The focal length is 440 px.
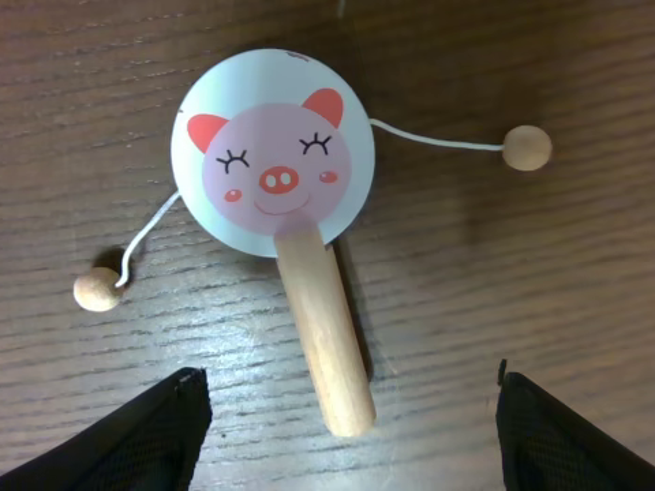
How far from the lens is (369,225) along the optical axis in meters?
0.12

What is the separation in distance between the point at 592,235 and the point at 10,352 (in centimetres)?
17.0

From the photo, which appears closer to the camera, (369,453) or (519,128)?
(519,128)

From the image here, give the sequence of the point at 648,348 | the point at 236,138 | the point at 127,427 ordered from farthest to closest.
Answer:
the point at 648,348
the point at 236,138
the point at 127,427

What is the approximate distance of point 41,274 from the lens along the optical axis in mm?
125

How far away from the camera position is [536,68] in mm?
109

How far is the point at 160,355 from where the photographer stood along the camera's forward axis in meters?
0.13

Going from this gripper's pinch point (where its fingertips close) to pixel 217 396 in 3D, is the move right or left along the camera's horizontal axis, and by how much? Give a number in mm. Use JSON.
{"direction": "left", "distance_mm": 37}

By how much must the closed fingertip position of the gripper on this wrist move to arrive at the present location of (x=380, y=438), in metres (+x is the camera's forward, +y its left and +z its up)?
(0.044, -0.012, -0.026)

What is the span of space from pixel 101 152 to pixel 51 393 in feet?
0.25

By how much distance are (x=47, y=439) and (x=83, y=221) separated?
0.236 feet

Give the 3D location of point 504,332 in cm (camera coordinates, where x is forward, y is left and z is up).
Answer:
(12.9, -5.3, -2.6)

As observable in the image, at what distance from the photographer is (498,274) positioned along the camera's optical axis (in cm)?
12.4

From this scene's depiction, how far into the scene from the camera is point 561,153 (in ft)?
0.38

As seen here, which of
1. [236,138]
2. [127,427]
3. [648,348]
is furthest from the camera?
[648,348]

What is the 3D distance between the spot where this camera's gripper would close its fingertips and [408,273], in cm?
4.4

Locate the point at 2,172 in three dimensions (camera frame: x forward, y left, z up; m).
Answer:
(0.118, 0.084, 0.019)

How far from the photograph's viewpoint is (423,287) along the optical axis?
125 millimetres

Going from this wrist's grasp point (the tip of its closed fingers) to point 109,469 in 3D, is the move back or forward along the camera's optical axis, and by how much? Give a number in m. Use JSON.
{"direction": "back", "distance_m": 0.033}

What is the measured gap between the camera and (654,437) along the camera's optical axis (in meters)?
0.14

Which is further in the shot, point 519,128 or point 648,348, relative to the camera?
point 648,348

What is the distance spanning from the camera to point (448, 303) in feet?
0.42

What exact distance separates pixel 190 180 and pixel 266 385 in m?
0.07

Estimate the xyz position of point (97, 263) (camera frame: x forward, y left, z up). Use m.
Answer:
(0.124, 0.063, -0.005)

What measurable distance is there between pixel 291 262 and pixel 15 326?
84mm

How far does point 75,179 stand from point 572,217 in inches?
5.28

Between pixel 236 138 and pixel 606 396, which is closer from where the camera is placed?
pixel 236 138
